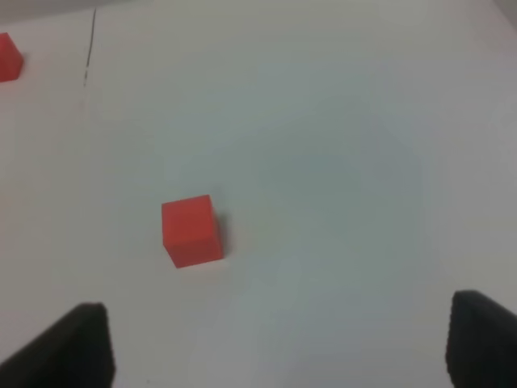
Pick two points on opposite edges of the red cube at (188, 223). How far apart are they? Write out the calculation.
Actual size ≈ 5.4 cm
Edge pixels: (184, 199), (197, 264)
Apparent size = √((197 − 184)² + (264 − 199)²) = 66 px
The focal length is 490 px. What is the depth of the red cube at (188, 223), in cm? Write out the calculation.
Depth = focal length × actual size ÷ apparent size = 490 × 5.4 ÷ 66 = 40.1 cm
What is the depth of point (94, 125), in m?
0.518
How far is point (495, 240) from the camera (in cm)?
39.2
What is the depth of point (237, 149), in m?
0.484
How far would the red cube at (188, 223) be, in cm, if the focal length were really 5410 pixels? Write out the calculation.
Depth = focal length × actual size ÷ apparent size = 5410 × 5.4 ÷ 66 = 442.6 cm
